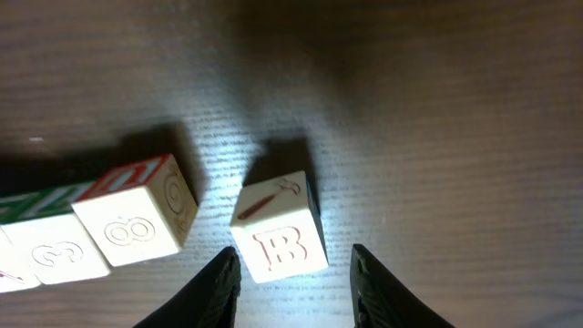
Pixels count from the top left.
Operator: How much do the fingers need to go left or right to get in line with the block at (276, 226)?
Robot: 0.004 metres to the left
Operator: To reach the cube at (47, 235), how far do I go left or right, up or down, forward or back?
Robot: 0.090 metres to the left, then 0.001 metres up, then 0.016 metres forward
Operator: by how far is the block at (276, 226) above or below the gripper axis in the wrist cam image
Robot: 0.007 metres up
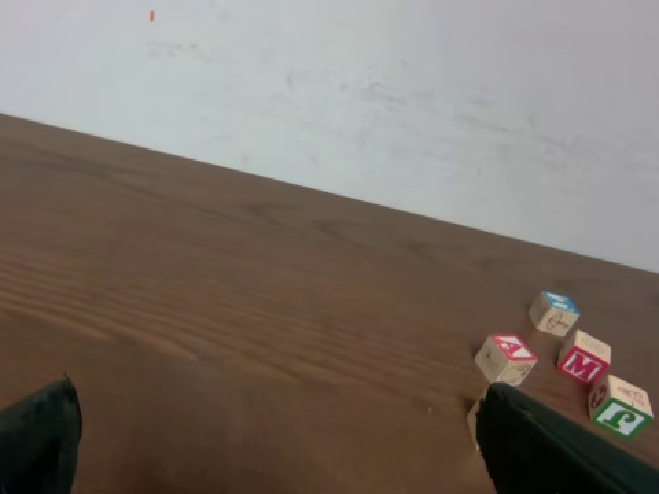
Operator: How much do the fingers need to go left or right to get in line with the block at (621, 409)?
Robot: 0.260 metres to the right
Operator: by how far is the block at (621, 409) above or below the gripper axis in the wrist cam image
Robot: 0.186 metres down
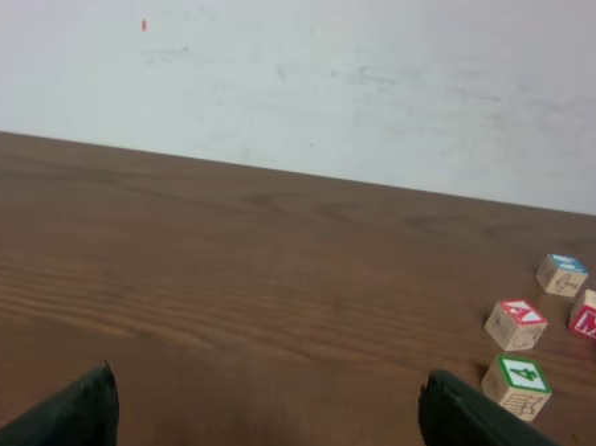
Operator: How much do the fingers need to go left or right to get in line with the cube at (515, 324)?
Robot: 0.196 metres to the right
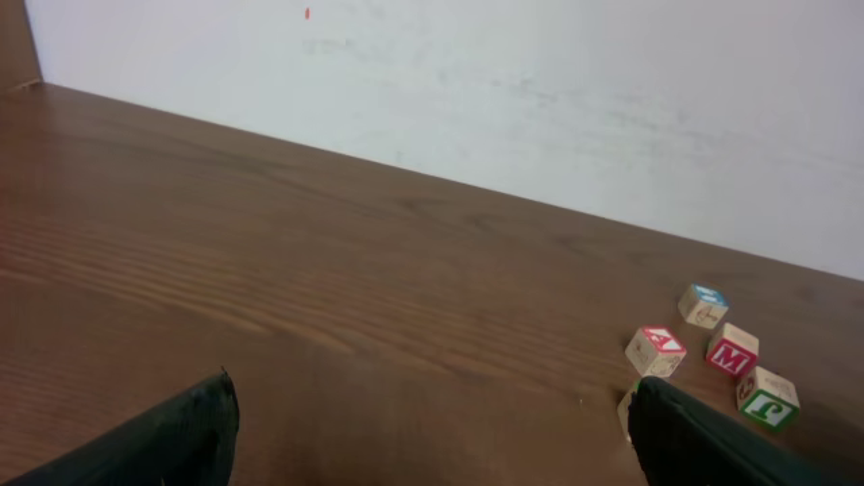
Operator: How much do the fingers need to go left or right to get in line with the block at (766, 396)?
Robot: 0.257 metres to the right
